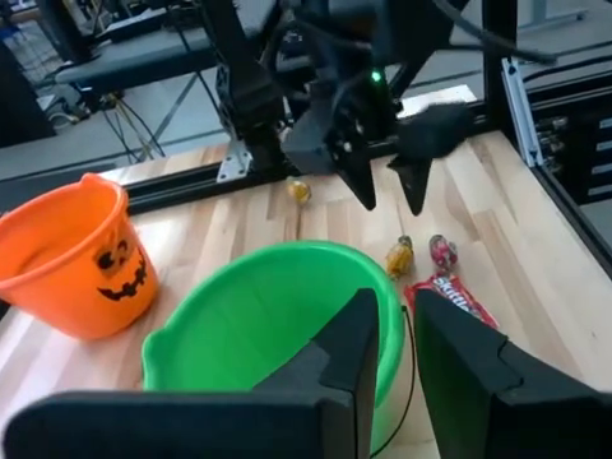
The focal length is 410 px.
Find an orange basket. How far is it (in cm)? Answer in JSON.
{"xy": [58, 260], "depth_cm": 37.3}
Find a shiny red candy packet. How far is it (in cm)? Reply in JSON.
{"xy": [449, 281], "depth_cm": 41.3}
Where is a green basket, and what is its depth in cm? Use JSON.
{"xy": [250, 316], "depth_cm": 33.7}
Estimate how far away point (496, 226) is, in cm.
47.2
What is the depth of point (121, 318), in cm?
46.0
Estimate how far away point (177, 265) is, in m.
0.543
